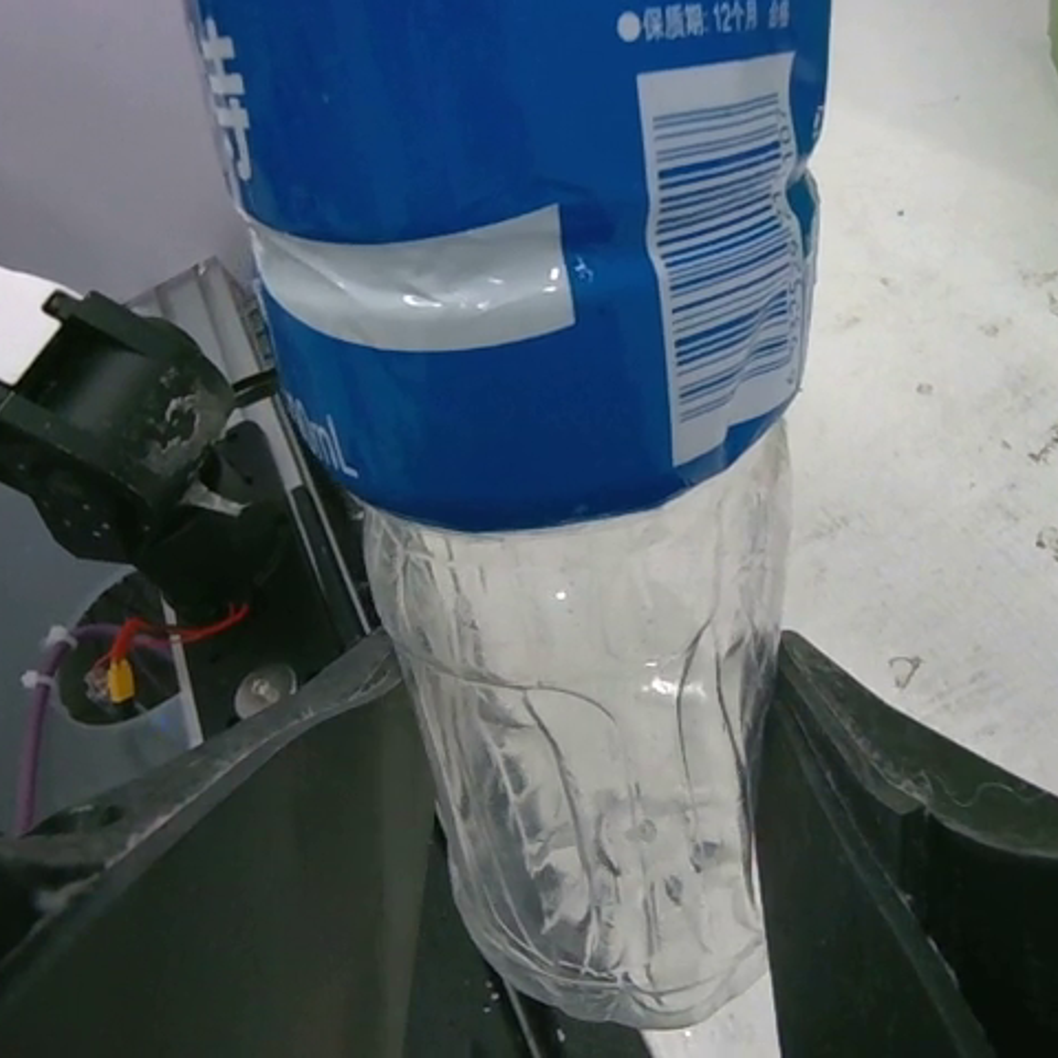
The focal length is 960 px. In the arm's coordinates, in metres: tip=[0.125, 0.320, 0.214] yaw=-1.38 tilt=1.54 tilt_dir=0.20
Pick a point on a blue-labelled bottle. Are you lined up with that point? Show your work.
Blue-labelled bottle: pixel (519, 164)
Going straight down, the gripper lands at: (593, 644)
Gap right in the image ~ 0.020 m, after correcting for the viewing angle (in raw pixels, the point is left of the landing spot)
Gap up in the image ~ -0.011 m, after correcting for the viewing angle (in raw pixels, the point is above the landing spot)
Image right, in the arm's axes = (cos(yaw), sin(yaw)) = (cos(-1.38), sin(-1.38)) = (0.190, -0.982)
Image up, in the arm's axes = (-sin(yaw), cos(yaw)) = (0.982, 0.190)
Move = gap right * image right + gap up * image up = 0.020 * (0.190, -0.982) + (-0.011) * (0.982, 0.190) = (-0.007, -0.022) m
Target = tip + move = (0.125, 0.320) + (-0.007, -0.022) = (0.118, 0.298) m
Length of the move = sqrt((-0.007)**2 + (-0.022)**2) = 0.023 m
Lined up (within 0.02 m)? 0.023 >= 0.02, so no
